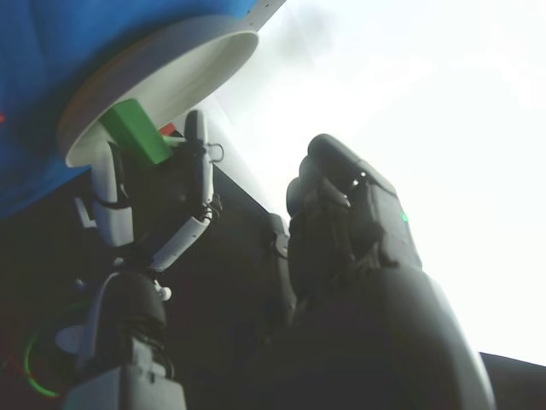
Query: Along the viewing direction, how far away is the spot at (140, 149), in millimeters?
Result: 256
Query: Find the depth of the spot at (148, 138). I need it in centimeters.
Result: 25.9
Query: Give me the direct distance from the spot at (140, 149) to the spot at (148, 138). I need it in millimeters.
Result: 13
